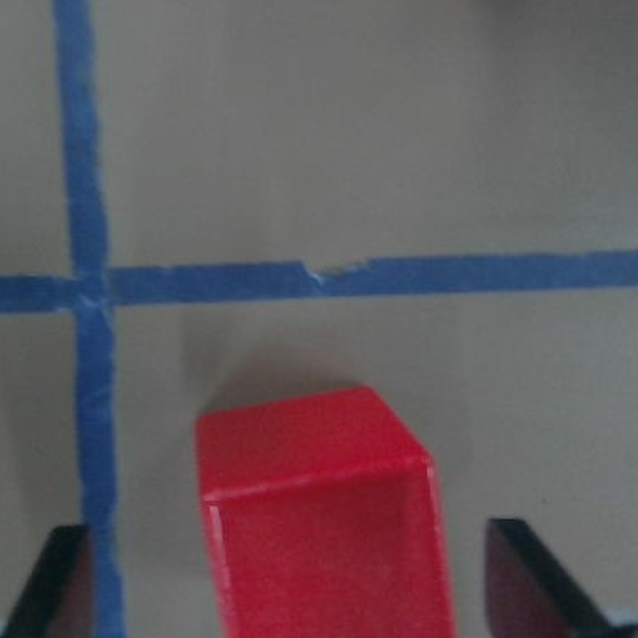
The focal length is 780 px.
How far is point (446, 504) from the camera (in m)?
0.213
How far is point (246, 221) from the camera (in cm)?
19.6
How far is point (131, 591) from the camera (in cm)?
21.1
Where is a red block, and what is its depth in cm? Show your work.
Location: (322, 516)
Edges: (210, 556), (440, 520)
Span in the image = √((440 − 210)² + (556 − 520)²) = 233 px
True span ≈ 4.9 cm
Distance from the camera = focal length × true span / span in the image = 780 × 4.9 / 233 = 16.4 cm
